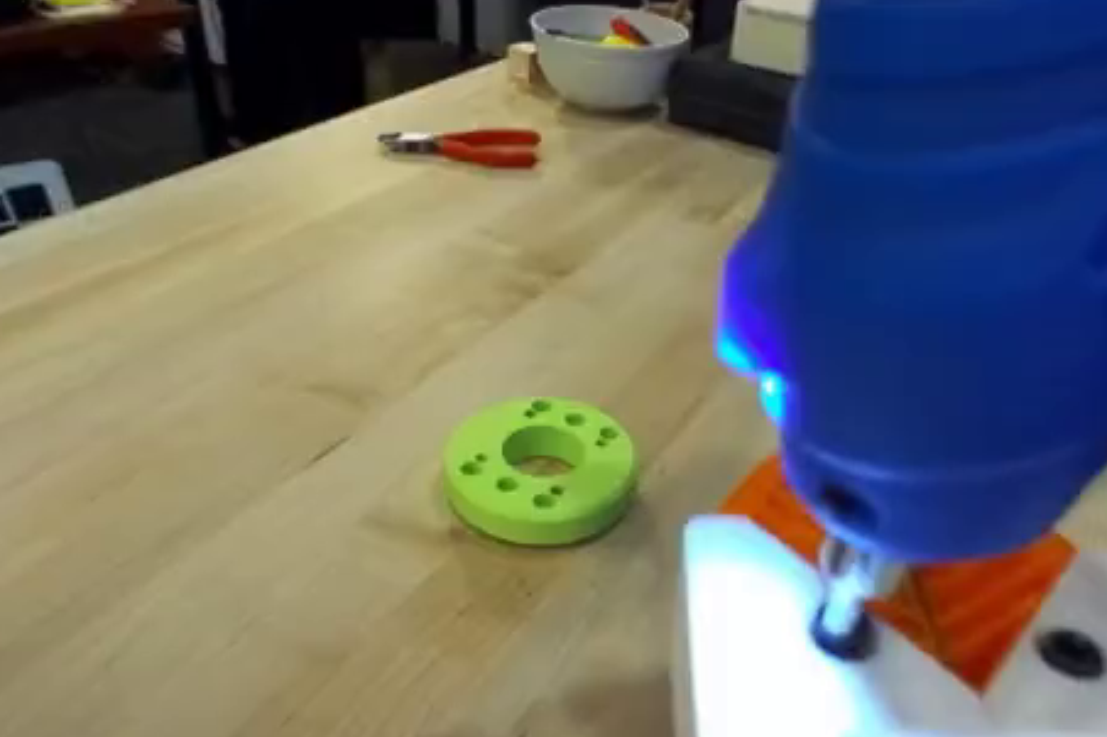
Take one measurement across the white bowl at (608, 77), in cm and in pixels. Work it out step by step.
Real size ≈ 12.5 cm
Edges: (540, 57), (674, 57)
Apparent size = 674 - 540 = 134 px
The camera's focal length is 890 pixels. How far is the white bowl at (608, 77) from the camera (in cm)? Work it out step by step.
Depth = focal length × real size / apparent size = 890 × 12.5 / 134 = 83.0 cm
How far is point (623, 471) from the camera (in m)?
0.406
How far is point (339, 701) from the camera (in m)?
0.321
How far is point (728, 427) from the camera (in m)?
0.474
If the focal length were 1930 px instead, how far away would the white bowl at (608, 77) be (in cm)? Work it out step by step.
Depth = focal length × real size / apparent size = 1930 × 12.5 / 134 = 180.0 cm
